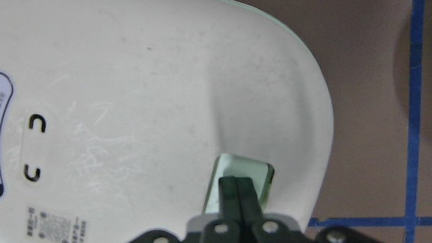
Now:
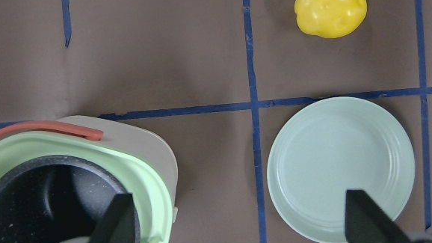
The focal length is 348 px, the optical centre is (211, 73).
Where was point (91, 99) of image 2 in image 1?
out of view
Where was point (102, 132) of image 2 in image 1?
out of view
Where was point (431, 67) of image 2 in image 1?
out of view
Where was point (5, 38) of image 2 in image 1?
out of view
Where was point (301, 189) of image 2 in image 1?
out of view
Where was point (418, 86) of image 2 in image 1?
out of view
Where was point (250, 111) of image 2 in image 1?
out of view
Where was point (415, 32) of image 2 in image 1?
out of view
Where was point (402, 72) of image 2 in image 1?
out of view
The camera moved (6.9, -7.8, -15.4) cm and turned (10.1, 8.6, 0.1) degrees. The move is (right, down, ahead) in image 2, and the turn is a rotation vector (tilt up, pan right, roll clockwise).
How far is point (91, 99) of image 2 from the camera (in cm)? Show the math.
Same point in image 1: out of view, so can't triangulate
Depth ≈ 47.4 cm
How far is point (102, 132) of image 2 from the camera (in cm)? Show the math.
Same point in image 1: out of view, so can't triangulate
Depth ≈ 33.9 cm
